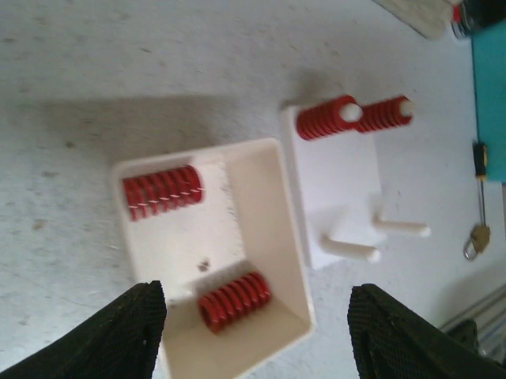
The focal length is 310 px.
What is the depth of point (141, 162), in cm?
16.3
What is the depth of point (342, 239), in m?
0.324
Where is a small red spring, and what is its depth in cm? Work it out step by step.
Position in the image: (394, 112)
Opposite edges: (381, 101), (387, 128)
Size in pixels = sqrt((387 - 381)^2 + (128 - 101)^2) = 28 px
Physical size ≈ 2.7 cm
Depth = focal length * physical size / size in pixels = 310 * 2.7 / 28 = 29.9 cm
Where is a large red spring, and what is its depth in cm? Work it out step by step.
Position in the image: (245, 295)
Opposite edges: (202, 318), (267, 285)
Size in pixels = sqrt((267 - 202)^2 + (318 - 285)^2) = 73 px
Physical size ≈ 5.7 cm
Depth = focal length * physical size / size in pixels = 310 * 5.7 / 73 = 24.2 cm
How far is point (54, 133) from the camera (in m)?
0.201
